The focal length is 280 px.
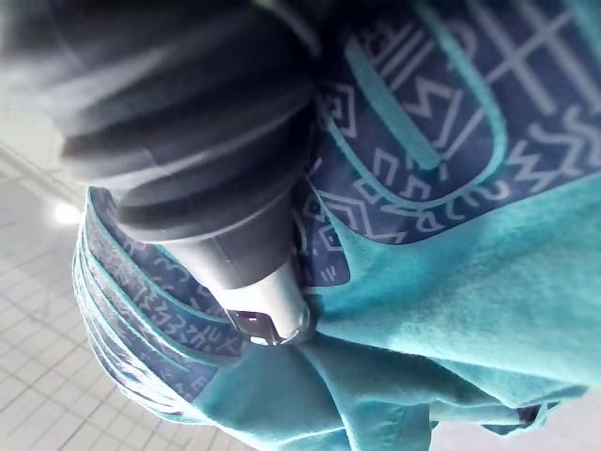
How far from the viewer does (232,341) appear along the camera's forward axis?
0.312 feet

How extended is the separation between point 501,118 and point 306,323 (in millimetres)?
68

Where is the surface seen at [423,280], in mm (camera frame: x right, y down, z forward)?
(29, 10, 65)

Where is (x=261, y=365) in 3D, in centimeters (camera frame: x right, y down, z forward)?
(-1.2, 4.6, 10.1)

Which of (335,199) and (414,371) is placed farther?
(414,371)

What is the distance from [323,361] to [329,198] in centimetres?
5.7

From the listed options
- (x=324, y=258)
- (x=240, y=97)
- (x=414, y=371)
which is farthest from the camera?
(x=414, y=371)

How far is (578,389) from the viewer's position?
0.079m

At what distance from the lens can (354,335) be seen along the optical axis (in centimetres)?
8.0

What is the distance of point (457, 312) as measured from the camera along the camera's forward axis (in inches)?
2.43

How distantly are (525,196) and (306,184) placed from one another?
0.143 feet

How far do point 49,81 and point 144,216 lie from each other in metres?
0.027

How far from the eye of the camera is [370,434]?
104 millimetres

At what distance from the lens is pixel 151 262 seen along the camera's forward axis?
0.083m

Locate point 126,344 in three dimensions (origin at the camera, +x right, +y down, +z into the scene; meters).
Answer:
(-0.057, 0.037, 0.096)

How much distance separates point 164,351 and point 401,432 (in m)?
0.096

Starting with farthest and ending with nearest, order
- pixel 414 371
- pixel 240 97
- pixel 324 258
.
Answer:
pixel 414 371, pixel 324 258, pixel 240 97

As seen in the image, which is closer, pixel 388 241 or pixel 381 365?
pixel 388 241

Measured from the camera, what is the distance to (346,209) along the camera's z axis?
0.221 ft

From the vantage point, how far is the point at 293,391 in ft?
0.342

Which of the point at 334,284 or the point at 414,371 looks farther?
the point at 414,371

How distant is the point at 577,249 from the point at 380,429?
0.309 ft

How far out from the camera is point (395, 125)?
6.1cm
